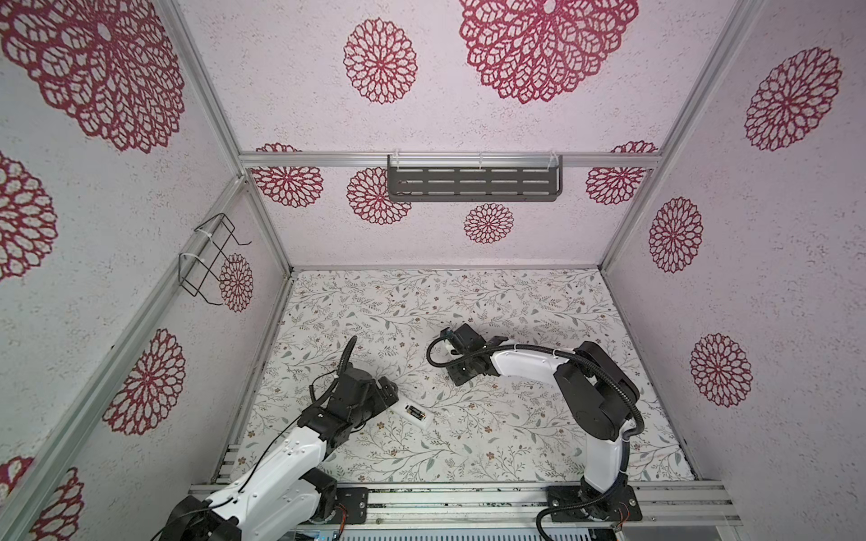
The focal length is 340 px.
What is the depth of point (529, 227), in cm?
116.3
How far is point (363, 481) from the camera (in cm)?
79.0
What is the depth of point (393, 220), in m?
1.130
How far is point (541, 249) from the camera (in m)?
1.236
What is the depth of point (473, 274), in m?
1.228
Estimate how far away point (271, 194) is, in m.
1.043
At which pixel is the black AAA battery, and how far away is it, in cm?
(415, 412), 87.7 cm
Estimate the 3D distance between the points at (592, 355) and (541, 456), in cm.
41.5
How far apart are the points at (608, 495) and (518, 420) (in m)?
0.283
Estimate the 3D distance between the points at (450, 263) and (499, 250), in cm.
18.7
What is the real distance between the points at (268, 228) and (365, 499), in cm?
86.8
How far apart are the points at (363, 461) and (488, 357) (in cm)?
41.4
